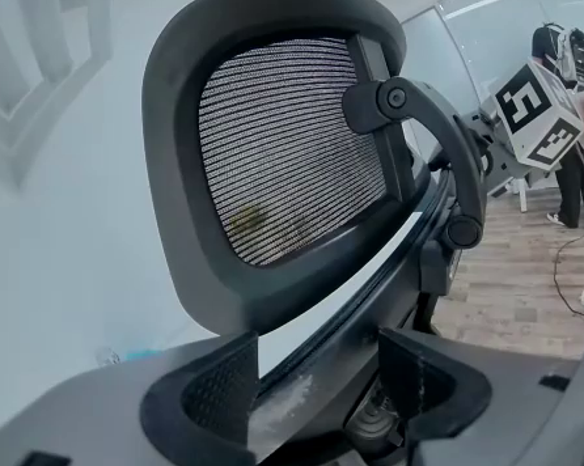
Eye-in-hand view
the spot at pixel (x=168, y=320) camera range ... 70.2 centimeters
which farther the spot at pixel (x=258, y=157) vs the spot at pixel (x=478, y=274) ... the spot at pixel (x=478, y=274)
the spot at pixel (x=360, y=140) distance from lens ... 12.6 centimeters
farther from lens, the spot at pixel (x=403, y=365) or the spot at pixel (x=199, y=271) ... the spot at pixel (x=199, y=271)
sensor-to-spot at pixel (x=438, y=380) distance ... 4.3 centimeters
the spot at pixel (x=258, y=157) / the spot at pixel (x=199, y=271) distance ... 7.0 centimeters
